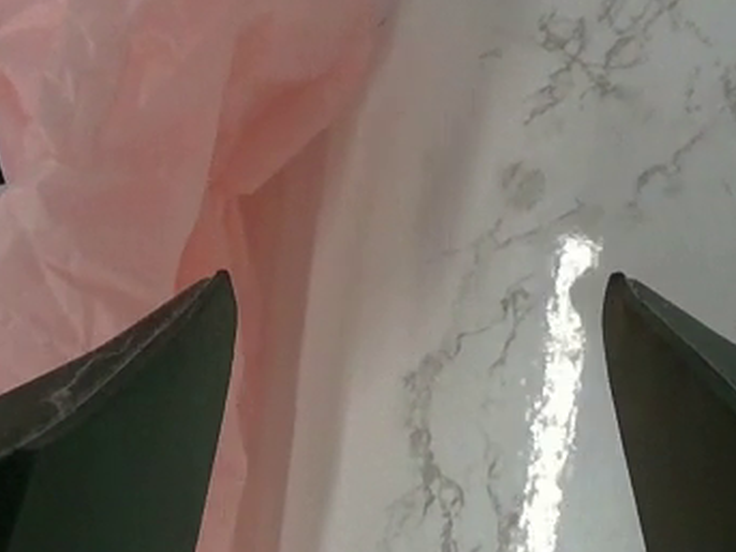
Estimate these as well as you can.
the spot at pixel column 93, row 37 camera range (cm):
19.8
the spot at pixel column 488, row 187 observed depth (cm):
22.6
the spot at pixel column 202, row 452 depth value (cm):
13.1
the spot at pixel column 604, row 389 or the spot at pixel column 267, row 194 in front:
spot at pixel column 604, row 389
the spot at pixel column 243, row 239 depth estimate (cm):
27.2
3D distance between the spot at pixel column 202, row 452 and the spot at pixel column 488, row 187 (cm):
12.1
